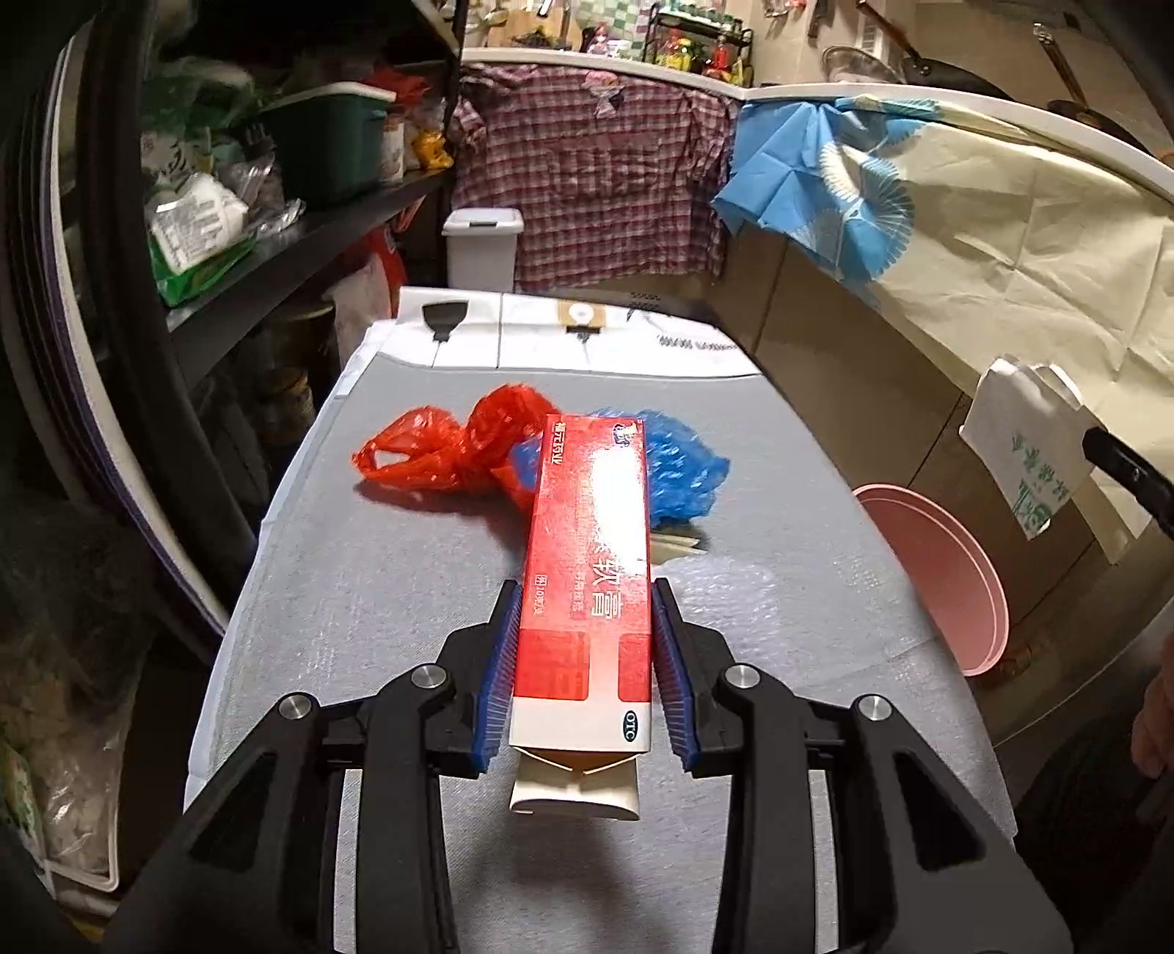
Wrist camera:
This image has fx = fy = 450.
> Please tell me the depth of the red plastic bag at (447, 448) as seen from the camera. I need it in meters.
0.281 meters
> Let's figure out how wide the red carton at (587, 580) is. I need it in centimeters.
3.2 centimeters
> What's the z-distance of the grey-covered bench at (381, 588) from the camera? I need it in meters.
0.238 meters
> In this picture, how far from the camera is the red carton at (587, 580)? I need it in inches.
4.5 inches
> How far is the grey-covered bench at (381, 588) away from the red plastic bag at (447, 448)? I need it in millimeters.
98 millimeters
